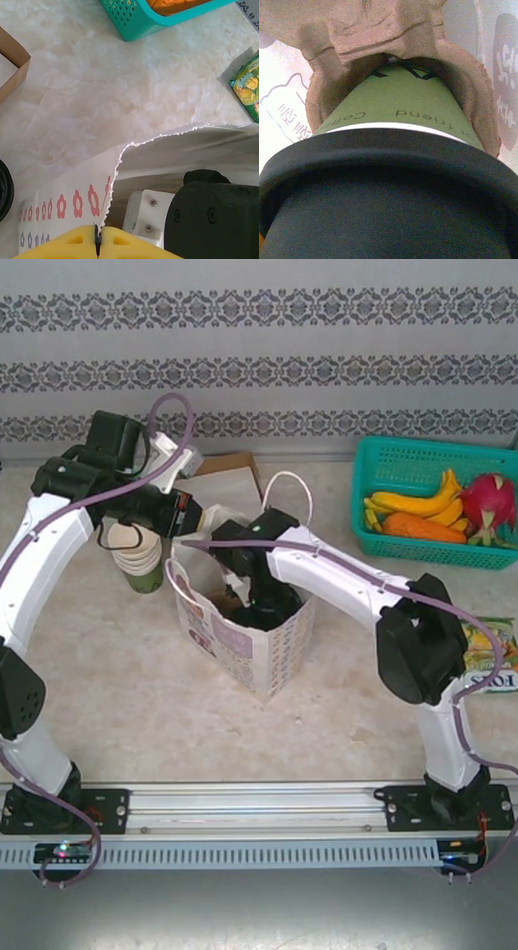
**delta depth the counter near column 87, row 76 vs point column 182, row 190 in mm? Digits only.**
278

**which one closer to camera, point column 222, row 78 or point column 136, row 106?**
point column 136, row 106

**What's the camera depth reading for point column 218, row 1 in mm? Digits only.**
426

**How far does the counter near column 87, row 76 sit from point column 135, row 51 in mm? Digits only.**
103

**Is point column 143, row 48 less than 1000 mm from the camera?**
Yes

